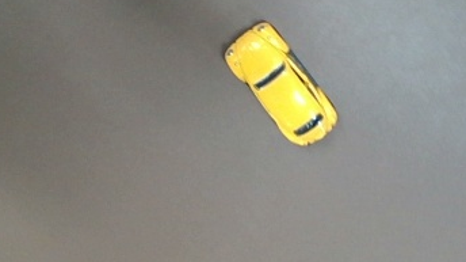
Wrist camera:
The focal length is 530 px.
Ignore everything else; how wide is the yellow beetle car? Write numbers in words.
four centimetres
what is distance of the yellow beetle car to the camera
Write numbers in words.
thirty-eight centimetres
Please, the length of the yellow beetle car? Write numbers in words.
ten centimetres
